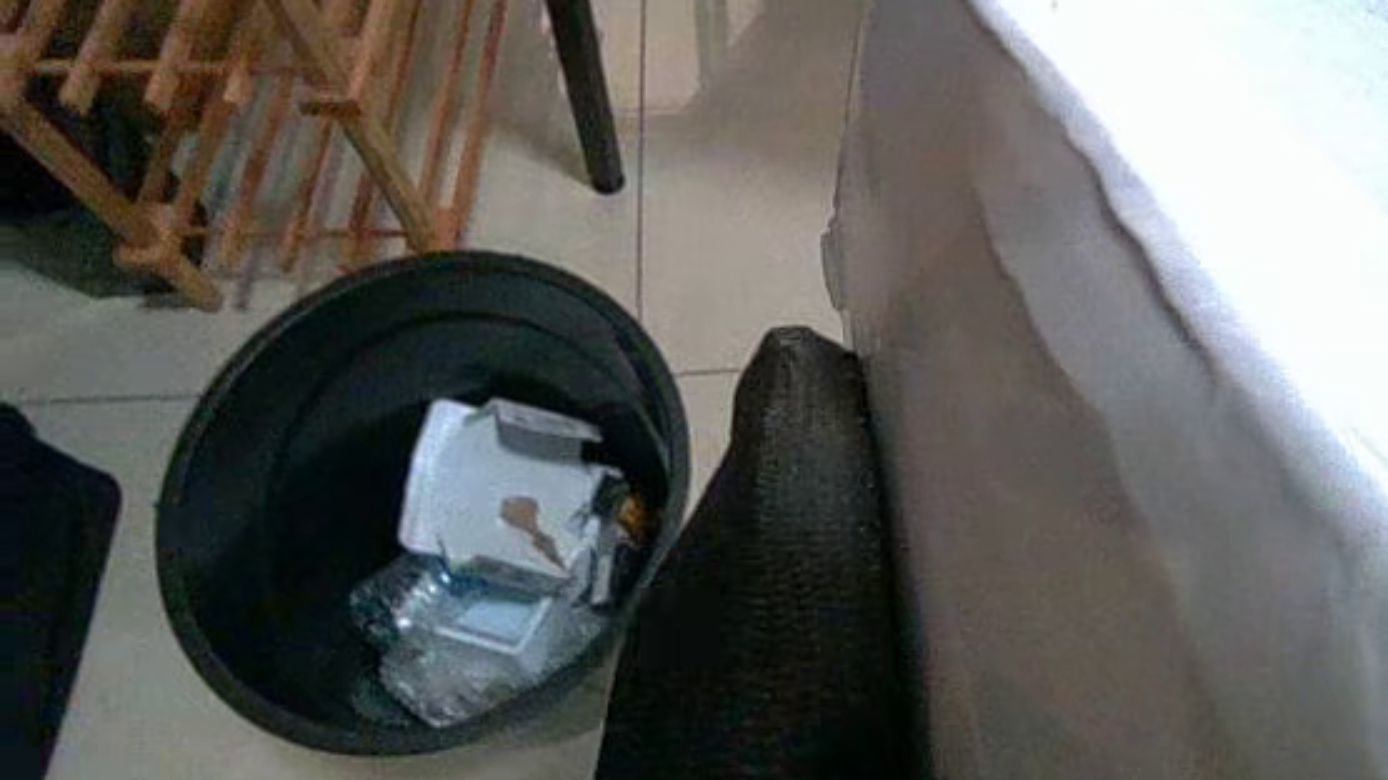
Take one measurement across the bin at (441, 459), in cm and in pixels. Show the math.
True size: about 23.5 cm
Endpoints: (289, 739), (547, 265)
Size in pixels = sqrt((547 - 289)^2 + (739 - 265)^2) = 540 px
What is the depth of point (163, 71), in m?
0.534
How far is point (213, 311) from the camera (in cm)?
74.9
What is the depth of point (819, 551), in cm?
6.3
